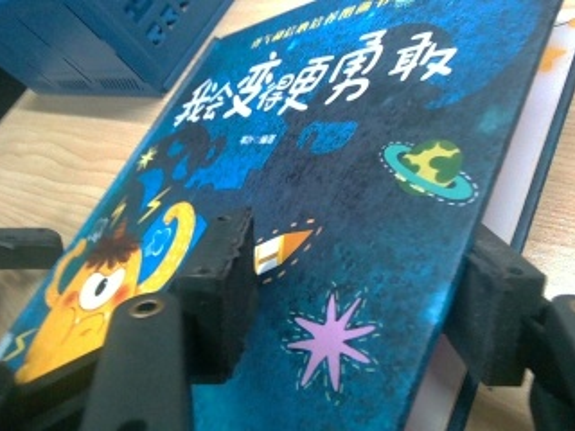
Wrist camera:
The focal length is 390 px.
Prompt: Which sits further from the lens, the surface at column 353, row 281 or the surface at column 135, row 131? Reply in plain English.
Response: The surface at column 135, row 131 is further.

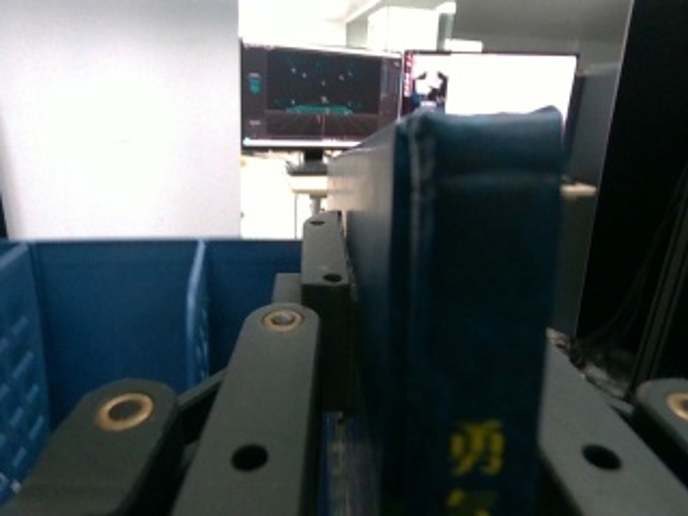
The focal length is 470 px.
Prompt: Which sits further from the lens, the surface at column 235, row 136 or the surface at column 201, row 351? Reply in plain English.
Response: The surface at column 235, row 136 is further.

